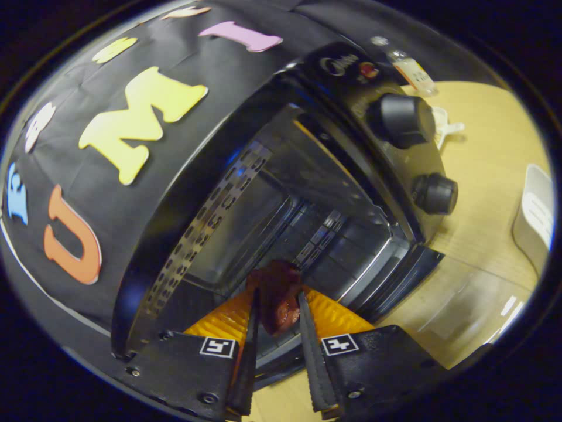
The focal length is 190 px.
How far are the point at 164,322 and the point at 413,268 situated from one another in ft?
0.88

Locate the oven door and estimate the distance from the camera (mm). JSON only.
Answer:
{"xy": [407, 270], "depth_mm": 123}

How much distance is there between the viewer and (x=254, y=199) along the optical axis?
0.29 metres

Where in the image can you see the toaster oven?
(225,194)

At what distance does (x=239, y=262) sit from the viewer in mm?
282

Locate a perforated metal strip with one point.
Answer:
(206, 229)

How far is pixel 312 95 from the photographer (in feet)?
0.21

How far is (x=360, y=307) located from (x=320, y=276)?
56 mm

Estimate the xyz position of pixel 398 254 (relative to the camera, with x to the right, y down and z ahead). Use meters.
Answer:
(0.096, 0.040, 0.128)

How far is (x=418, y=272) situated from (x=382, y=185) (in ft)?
0.31

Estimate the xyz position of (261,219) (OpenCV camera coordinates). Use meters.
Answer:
(-0.032, 0.016, 0.303)

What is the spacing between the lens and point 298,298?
0.372 feet

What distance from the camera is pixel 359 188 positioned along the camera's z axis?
118 mm

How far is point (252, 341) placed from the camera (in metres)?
0.07

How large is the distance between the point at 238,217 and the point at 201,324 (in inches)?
8.96

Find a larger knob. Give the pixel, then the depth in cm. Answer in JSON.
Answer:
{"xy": [401, 119], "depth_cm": 6.6}

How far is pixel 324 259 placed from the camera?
0.594 ft

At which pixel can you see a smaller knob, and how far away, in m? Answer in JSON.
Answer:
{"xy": [435, 194], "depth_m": 0.096}

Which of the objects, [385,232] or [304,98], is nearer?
[304,98]

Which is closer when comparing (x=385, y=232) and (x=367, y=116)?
(x=367, y=116)

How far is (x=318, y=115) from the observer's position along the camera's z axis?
0.07 metres

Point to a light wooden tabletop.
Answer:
[483, 175]
